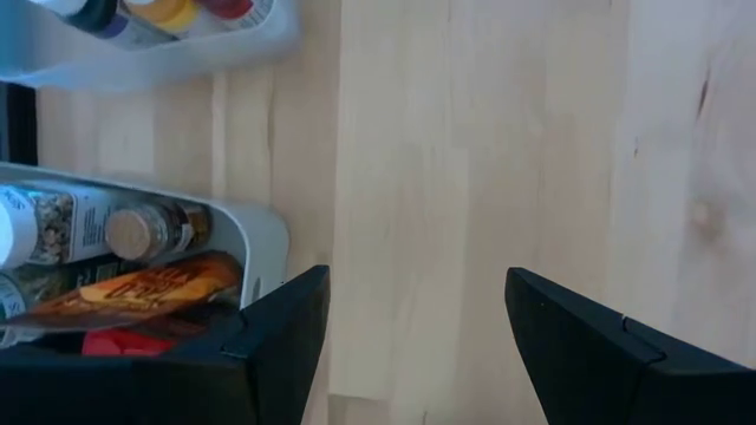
### Measuring sideways from the thin brown packet seen at 145,294, which edge of the frame, right or left, could a ruler reach in the shortest distance?
left

### Turn the image upside down: which of the bottle seen at 103,18 or the thin brown packet seen at 145,294 would now appear lower?
the bottle

